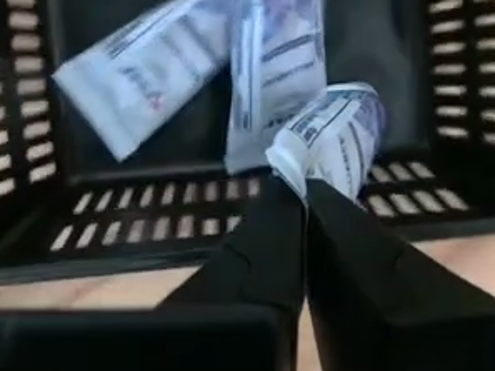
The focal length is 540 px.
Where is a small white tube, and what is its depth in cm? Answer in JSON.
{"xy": [134, 77], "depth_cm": 17.4}
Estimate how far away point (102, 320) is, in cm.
3.6
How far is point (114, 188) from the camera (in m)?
0.185
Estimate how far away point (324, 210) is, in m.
0.088
